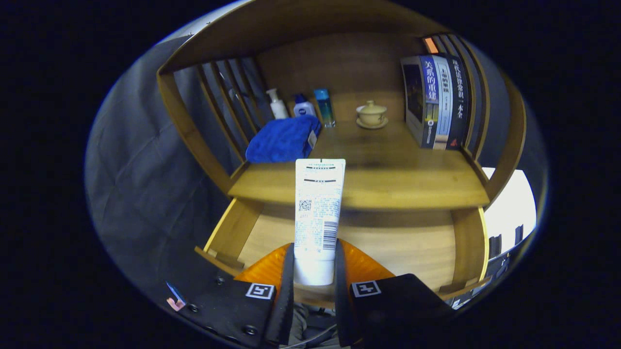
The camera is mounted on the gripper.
depth excess of point x=351, y=114 over point x=219, y=86: 22.3 centimetres
point x=410, y=106 z distance from camera: 32.0 centimetres
depth reading for point x=354, y=161: 31.7 centimetres
point x=193, y=134 z-depth: 23.4 centimetres
point x=240, y=147 depth value: 34.7 centimetres
